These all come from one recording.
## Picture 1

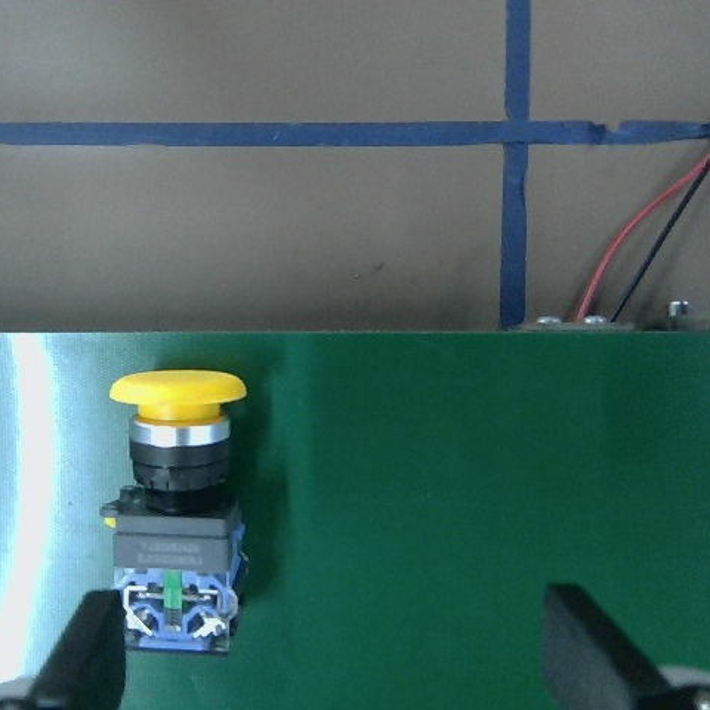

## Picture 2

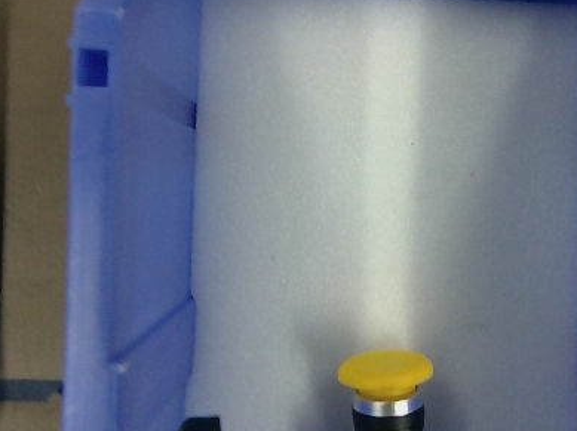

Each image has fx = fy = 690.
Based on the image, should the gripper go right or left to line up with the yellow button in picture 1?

left

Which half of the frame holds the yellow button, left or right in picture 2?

right

